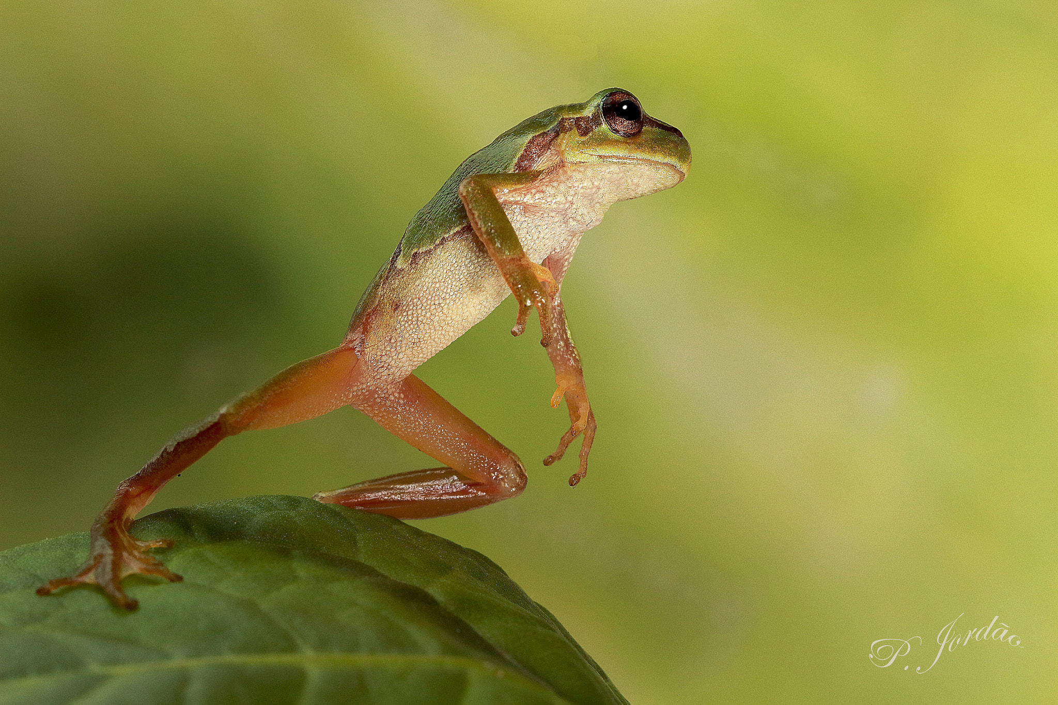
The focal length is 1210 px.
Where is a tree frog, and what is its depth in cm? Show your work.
Position in the image: (434, 310)
Endpoints: (122, 606), (667, 125)
Size in pixels = √((667 − 122)² + (606 − 125)²) = 727 px
Physical size ≈ 7.4 cm
Depth = focal length × physical size ÷ size in pixels = 1210 × 7.4 ÷ 727 = 12.3 cm
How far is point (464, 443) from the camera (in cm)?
13.3
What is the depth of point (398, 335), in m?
0.125
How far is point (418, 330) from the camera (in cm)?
12.5
